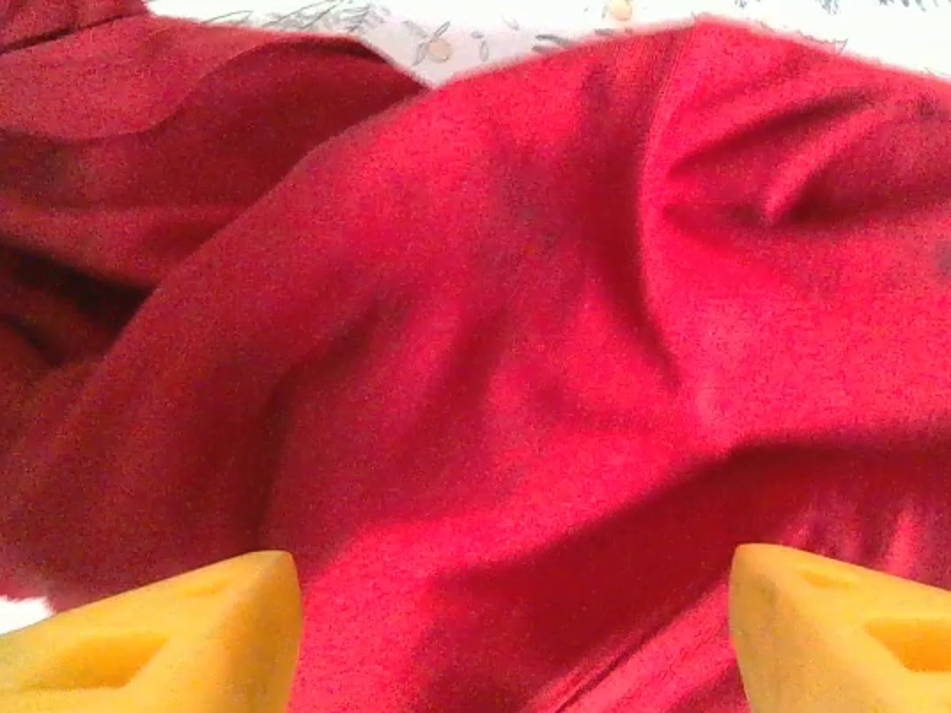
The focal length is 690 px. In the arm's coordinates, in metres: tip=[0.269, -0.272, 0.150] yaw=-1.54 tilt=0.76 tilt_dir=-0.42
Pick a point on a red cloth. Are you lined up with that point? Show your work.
Red cloth: pixel (638, 308)
Where the gripper would land if lowered straight down: (419, 548)
Gap right in the image ≈ 0.042 m
Gap up in the image ≈ 0.048 m
Image right, in the arm's axes = (cos(yaw), sin(yaw)) = (cos(-1.54), sin(-1.54)) = (0.031, -1.000)
Image up, in the arm's axes = (-sin(yaw), cos(yaw)) = (1.000, 0.031)
Move = gap right · image right + gap up · image up = 0.042 · (0.031, -1.000) + 0.048 · (1.000, 0.031) = (0.049, -0.041) m
New position = tip + move = (0.269, -0.272) + (0.049, -0.041) = (0.318, -0.313) m
Length of the move = √(0.049² + (-0.041)²) = 0.064 m
Lined up (within 0.02 m)? 0.064 ≥ 0.02, so no
